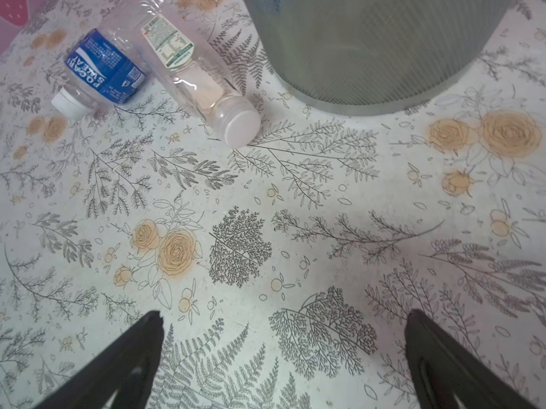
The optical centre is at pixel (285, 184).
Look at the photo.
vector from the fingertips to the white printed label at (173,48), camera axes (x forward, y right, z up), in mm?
(133, -100, 166)
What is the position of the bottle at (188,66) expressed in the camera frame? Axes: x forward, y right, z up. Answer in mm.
(220, -84, 97)
